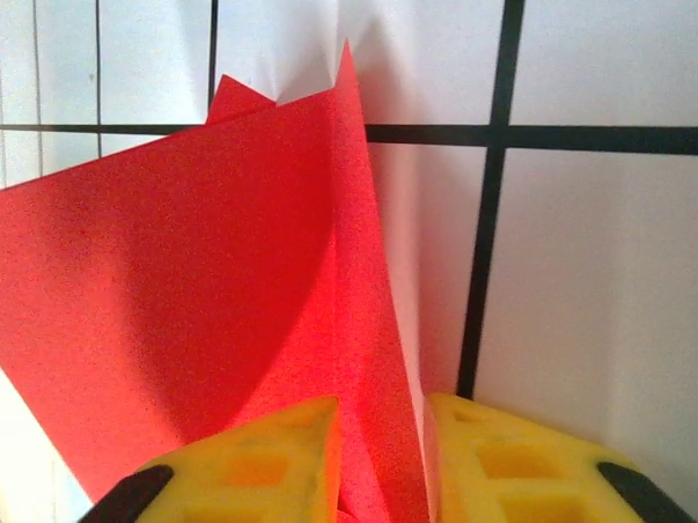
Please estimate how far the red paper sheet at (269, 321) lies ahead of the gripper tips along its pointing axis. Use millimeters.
23 millimeters
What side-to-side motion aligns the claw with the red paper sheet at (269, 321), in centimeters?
left 2.6 centimeters
